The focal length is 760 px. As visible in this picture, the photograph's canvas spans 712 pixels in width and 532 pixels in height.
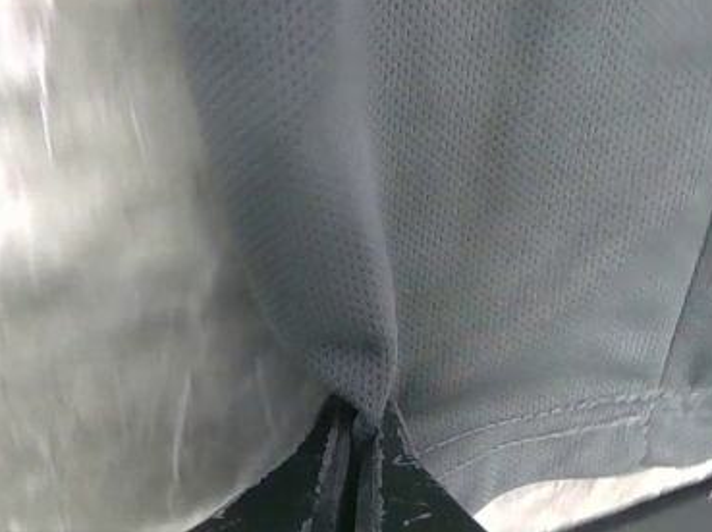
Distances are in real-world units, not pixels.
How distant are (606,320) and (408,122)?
70mm

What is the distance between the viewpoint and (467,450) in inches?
6.49

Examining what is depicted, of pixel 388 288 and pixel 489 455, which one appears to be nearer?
pixel 388 288

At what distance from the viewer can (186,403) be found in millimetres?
135

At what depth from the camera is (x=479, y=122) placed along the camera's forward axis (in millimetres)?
133

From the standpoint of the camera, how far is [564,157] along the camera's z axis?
0.14 meters

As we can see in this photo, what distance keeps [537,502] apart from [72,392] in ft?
0.41

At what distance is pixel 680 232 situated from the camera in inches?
6.39

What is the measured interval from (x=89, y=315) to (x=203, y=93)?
0.128 feet

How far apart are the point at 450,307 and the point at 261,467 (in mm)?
49

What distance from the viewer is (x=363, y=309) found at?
13.2 centimetres

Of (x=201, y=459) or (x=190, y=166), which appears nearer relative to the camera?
(x=190, y=166)

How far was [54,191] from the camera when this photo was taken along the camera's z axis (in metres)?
0.11

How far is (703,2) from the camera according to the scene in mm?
138

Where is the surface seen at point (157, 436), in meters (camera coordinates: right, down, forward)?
(-0.036, 0.031, 0.135)

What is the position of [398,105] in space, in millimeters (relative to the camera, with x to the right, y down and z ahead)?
(7, -26, 126)

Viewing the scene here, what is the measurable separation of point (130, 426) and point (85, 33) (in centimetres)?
6.6

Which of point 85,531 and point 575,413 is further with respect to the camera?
point 575,413

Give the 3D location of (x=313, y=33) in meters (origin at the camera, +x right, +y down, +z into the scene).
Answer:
(-0.006, -0.033, 0.111)

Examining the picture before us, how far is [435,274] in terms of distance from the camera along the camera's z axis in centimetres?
14.3

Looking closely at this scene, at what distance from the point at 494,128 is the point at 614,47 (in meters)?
0.03

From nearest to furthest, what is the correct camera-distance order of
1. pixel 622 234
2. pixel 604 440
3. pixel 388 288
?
pixel 388 288 → pixel 622 234 → pixel 604 440

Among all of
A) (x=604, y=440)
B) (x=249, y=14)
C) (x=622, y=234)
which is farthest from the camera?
(x=604, y=440)
